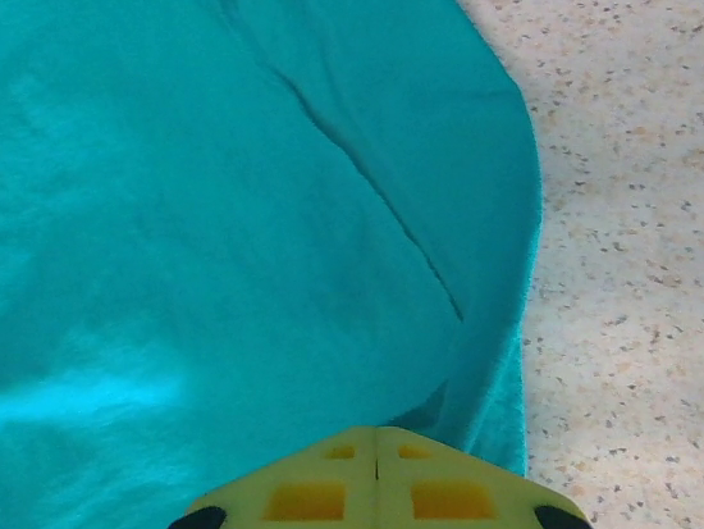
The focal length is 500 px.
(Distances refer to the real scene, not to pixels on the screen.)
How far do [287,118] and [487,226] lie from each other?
10.0 cm

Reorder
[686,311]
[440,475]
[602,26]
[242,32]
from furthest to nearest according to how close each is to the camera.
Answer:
[242,32]
[602,26]
[686,311]
[440,475]

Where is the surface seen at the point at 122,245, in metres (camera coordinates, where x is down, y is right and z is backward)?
(-0.009, -0.106, -0.235)

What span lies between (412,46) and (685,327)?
152mm

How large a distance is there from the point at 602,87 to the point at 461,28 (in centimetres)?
6.2

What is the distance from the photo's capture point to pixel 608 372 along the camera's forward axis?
0.582 ft

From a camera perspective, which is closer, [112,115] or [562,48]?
[562,48]

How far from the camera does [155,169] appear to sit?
9.36 inches

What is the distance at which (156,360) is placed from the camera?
22.0cm

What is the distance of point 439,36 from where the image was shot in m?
0.209

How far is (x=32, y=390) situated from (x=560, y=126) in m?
0.254

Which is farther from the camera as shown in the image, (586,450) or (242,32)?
(242,32)

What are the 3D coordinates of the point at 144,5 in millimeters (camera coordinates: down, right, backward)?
(-129, -103, -251)

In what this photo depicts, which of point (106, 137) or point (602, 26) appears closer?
point (602, 26)

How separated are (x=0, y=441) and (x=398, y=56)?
24.9 centimetres

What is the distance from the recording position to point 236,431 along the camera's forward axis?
210 mm

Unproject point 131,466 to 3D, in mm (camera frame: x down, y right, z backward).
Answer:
(89, -97, -221)

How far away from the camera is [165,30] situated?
24.7cm

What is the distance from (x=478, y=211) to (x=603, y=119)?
6.0 centimetres

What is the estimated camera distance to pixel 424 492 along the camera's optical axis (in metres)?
0.070

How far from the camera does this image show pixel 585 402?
0.178 metres

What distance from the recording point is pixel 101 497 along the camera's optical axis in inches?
8.73

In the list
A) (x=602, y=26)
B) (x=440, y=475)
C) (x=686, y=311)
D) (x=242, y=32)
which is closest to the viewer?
(x=440, y=475)
